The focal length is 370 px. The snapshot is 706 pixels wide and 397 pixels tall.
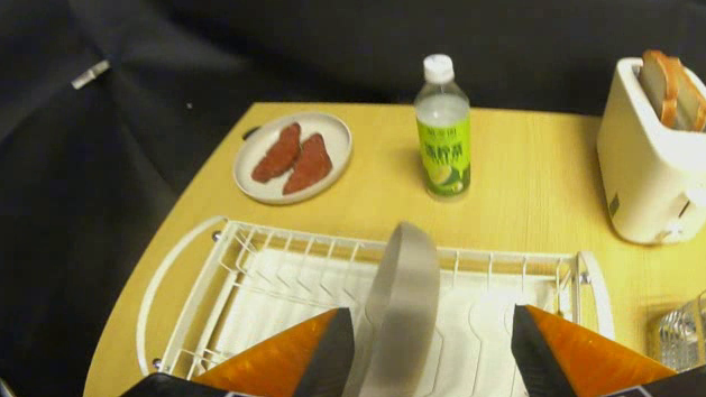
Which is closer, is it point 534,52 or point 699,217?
point 699,217

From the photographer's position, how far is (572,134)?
0.463 meters

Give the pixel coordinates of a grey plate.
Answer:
(396, 331)

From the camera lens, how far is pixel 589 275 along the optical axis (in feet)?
0.875

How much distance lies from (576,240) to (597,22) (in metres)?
0.395

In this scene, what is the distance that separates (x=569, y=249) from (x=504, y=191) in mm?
123

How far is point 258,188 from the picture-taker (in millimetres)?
534

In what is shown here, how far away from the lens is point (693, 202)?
0.233 meters

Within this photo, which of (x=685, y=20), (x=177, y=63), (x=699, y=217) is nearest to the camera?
(x=699, y=217)

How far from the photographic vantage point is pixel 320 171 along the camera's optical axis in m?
0.516

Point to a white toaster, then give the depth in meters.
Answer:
(662, 171), 0.244 meters

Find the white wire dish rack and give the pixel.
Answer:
[247,275]

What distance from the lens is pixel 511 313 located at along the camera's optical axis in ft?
1.047

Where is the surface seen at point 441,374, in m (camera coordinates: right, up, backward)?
(0.072, -0.190, -0.301)

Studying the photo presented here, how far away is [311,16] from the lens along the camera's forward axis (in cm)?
55.1

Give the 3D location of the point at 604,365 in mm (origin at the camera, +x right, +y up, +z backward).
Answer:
(70, -60, -80)

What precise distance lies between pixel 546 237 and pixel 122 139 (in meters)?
0.927

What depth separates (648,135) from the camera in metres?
0.253

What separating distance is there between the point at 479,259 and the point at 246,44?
0.598 meters

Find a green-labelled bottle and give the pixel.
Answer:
(441, 131)

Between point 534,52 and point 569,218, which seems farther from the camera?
point 534,52
